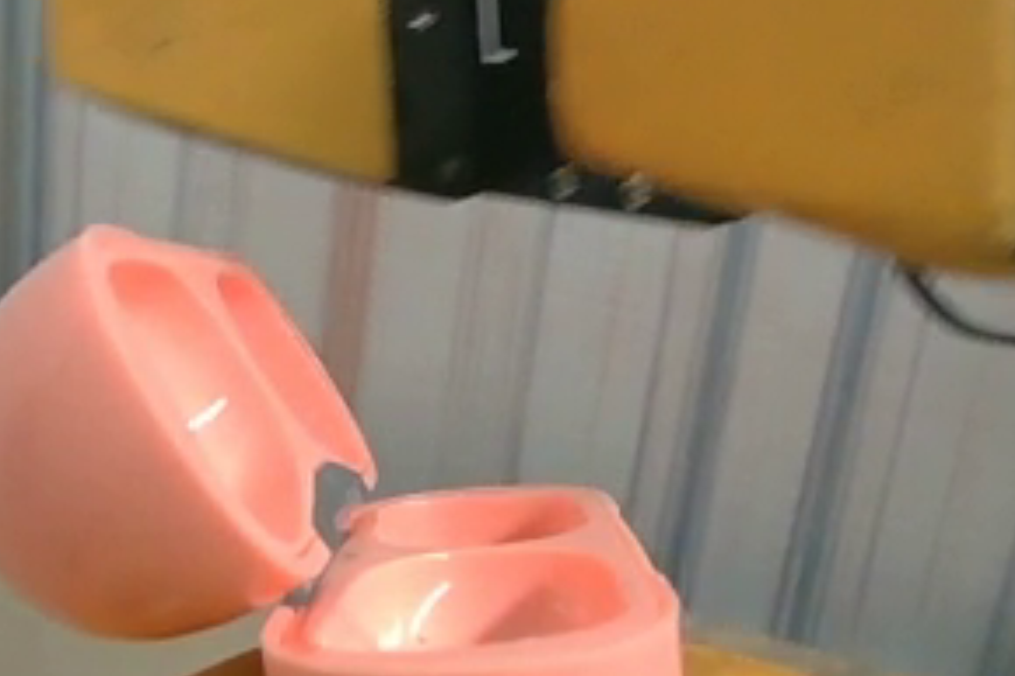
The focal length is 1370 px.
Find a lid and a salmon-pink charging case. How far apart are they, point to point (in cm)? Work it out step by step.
Lid: at (145, 418), depth ≈ 6.2 cm
Salmon-pink charging case: at (470, 663), depth ≈ 6.0 cm
Gap in the image plane ≈ 1.8 cm
Depth gap = 6.2 - 6.0 = 0.2 cm
Total distance = sqrt(gap in the image plane^2 + depth gap^2) = sqrt(1.8^2 + 0.2^2) = 1.8 cm
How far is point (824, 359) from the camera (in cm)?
75.0
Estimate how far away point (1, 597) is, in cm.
66.9
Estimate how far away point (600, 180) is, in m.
0.216
